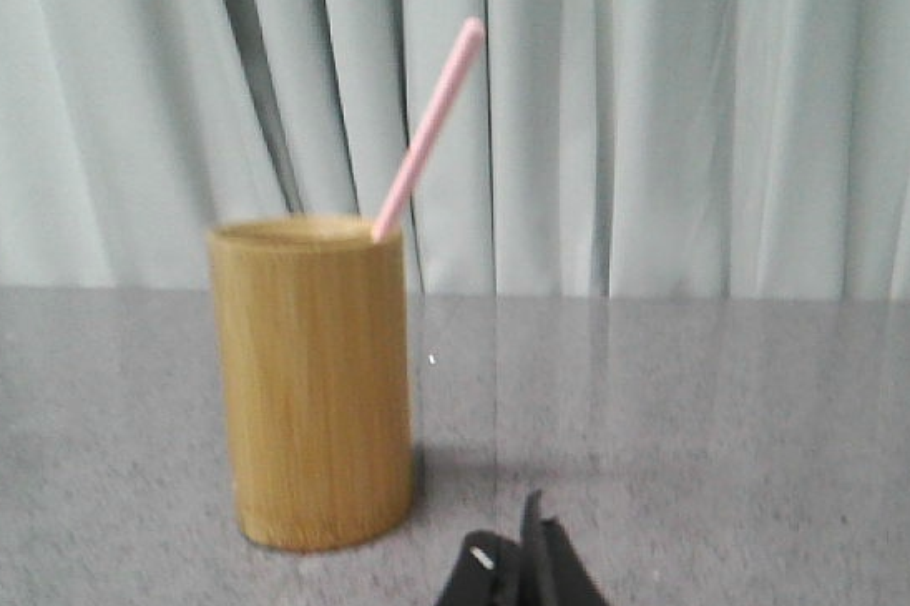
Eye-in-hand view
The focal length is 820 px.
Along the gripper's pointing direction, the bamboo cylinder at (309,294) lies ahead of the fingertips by 0.21 metres.
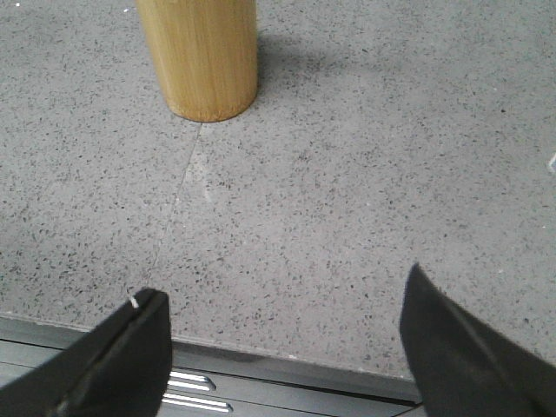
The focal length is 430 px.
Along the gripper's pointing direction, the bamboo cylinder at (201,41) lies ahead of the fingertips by 0.20 metres.
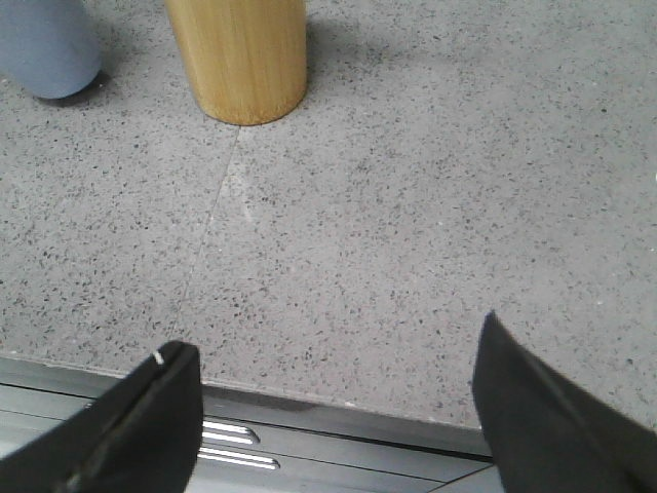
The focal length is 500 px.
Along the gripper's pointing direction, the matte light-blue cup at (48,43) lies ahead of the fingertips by 0.22 metres.
